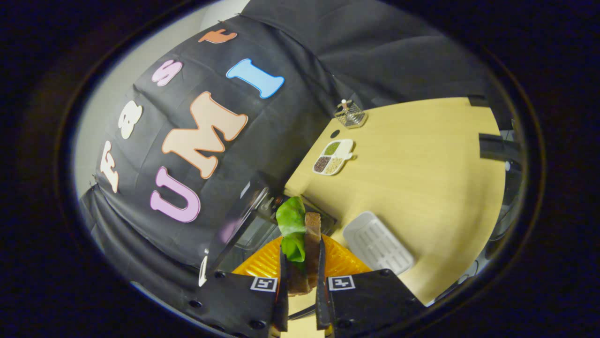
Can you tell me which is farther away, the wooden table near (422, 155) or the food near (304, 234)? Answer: The wooden table, I'd say.
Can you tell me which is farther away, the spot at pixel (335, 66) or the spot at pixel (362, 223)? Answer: The spot at pixel (335, 66), I'd say.
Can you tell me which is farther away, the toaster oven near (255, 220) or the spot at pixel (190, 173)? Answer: The spot at pixel (190, 173), I'd say.
